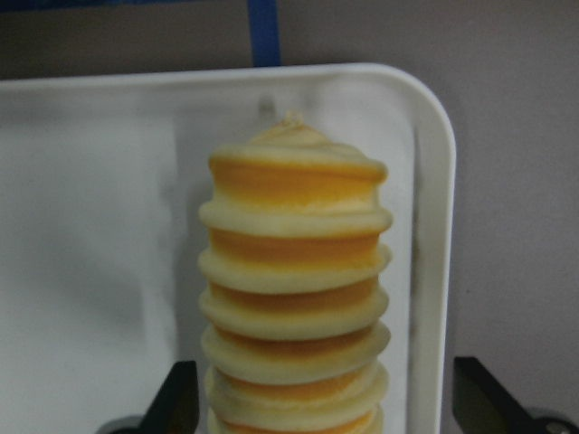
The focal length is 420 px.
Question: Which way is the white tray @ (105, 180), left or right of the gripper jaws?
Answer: Left.

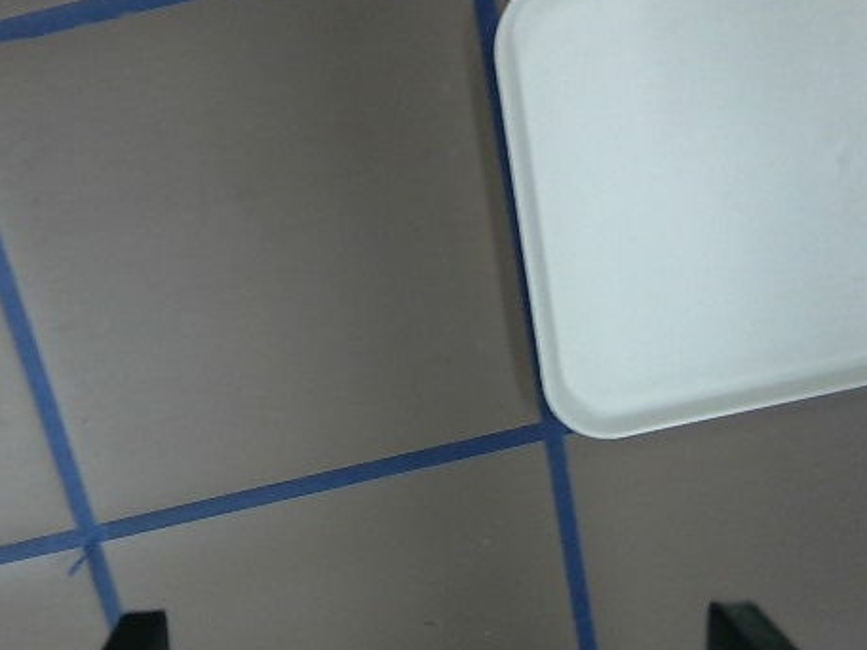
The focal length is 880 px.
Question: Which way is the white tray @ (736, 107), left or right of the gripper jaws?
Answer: Right.

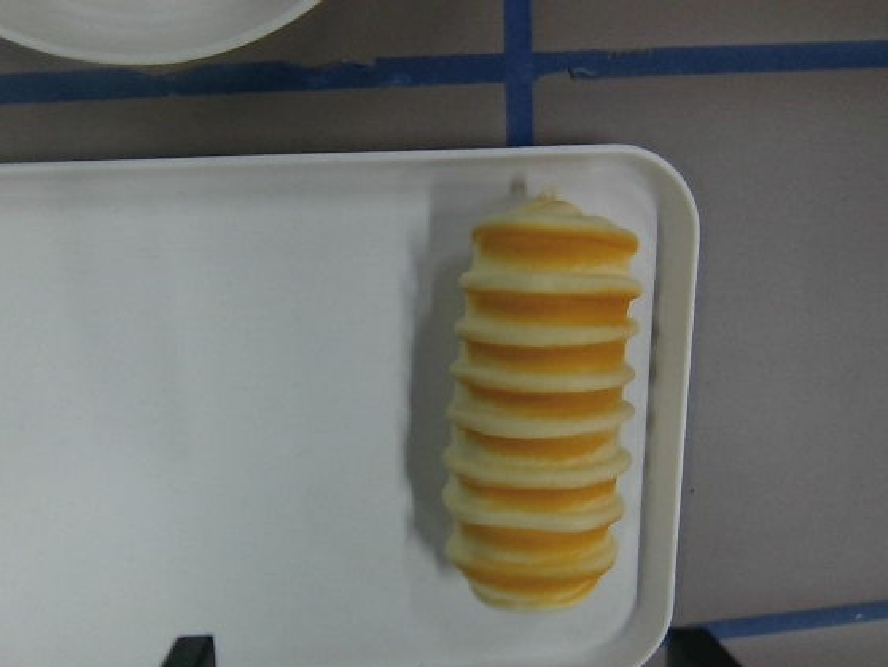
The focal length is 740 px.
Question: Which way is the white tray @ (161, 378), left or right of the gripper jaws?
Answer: Left.

